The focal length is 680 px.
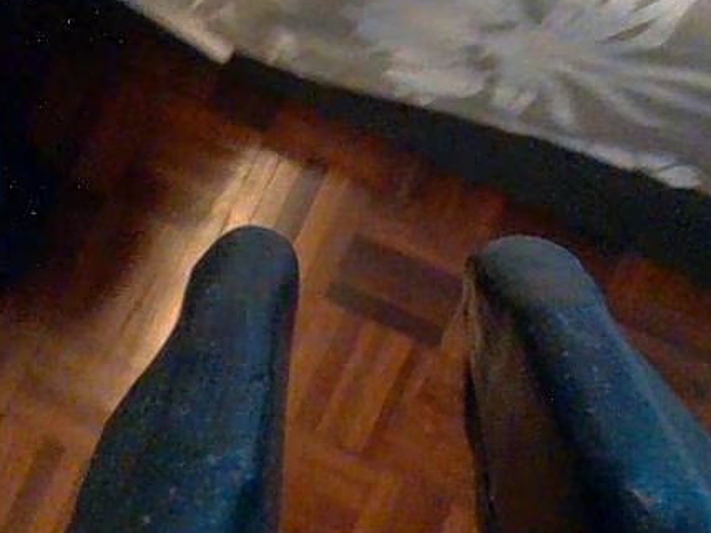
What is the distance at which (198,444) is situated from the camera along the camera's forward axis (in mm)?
58

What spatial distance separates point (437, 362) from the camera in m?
0.69

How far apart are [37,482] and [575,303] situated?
32.22 inches

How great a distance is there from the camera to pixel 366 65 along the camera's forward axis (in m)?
0.43

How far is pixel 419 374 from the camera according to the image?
696 mm

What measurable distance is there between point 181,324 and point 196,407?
0.02 m

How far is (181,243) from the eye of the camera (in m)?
0.73

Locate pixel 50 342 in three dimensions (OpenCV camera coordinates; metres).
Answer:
(-0.347, 0.087, 0.754)

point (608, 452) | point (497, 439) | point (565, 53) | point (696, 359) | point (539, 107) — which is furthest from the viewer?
point (696, 359)

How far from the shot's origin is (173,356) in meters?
0.07

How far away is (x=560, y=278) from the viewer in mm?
84

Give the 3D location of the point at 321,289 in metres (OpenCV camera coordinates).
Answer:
(-0.038, 0.024, 0.707)

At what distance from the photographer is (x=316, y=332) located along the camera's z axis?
0.71m

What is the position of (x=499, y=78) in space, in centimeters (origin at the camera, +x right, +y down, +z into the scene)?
(8.2, -10.9, 38.8)

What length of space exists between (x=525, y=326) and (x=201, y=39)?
0.48m

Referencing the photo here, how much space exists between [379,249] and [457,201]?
0.309 ft

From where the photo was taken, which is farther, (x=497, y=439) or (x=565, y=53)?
(x=565, y=53)

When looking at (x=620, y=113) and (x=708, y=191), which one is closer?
(x=620, y=113)

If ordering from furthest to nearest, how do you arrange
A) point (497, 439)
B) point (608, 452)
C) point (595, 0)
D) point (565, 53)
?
point (565, 53)
point (595, 0)
point (497, 439)
point (608, 452)

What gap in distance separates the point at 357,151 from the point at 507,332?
2.087ft

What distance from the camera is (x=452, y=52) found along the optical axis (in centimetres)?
38.0

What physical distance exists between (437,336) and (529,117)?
0.32 m

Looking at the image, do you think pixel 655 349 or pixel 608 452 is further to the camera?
pixel 655 349
